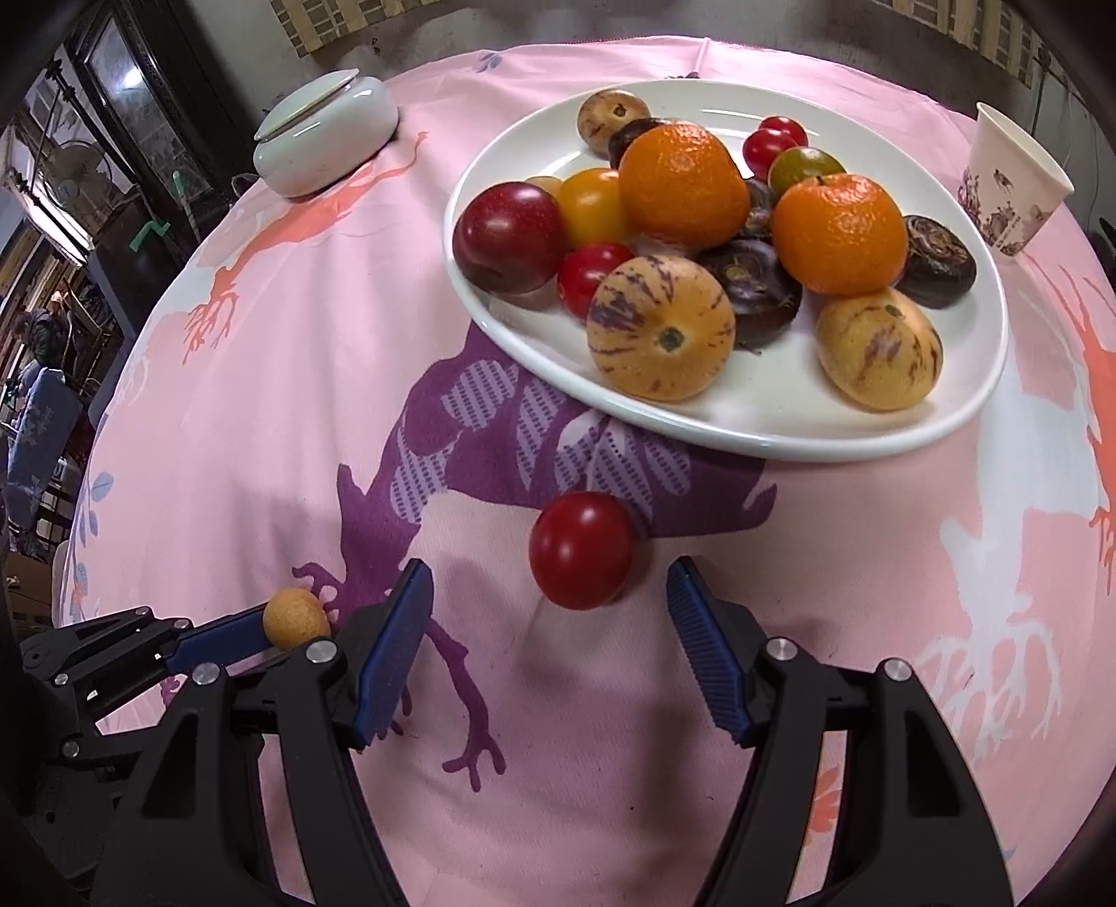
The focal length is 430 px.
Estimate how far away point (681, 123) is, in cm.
11.0
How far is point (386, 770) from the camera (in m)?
0.114
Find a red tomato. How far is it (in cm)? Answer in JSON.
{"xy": [583, 540], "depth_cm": 10.9}
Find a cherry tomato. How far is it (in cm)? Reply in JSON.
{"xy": [765, 146], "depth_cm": 15.1}
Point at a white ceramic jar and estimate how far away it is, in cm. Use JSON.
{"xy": [327, 127], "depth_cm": 23.0}
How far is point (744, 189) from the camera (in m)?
0.108
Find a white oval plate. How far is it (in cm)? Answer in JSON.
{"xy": [773, 405], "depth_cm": 12.6}
